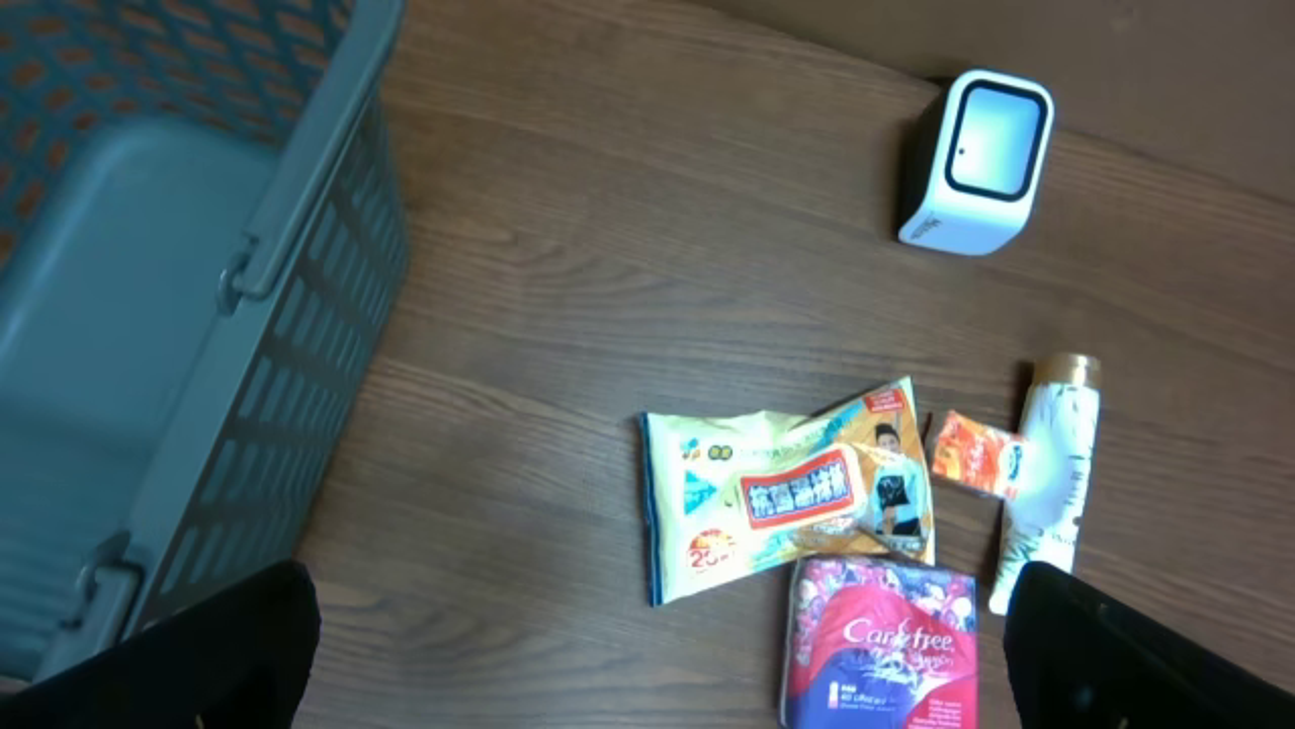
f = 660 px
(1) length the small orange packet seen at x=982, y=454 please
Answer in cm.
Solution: roughly 8.2 centimeters
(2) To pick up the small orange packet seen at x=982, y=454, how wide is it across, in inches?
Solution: roughly 2.0 inches
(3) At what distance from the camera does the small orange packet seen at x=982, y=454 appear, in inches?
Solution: roughly 20.3 inches
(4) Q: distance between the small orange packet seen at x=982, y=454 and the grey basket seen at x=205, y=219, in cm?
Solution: roughly 60.4 centimeters
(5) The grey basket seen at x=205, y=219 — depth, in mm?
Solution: roughly 461 millimeters
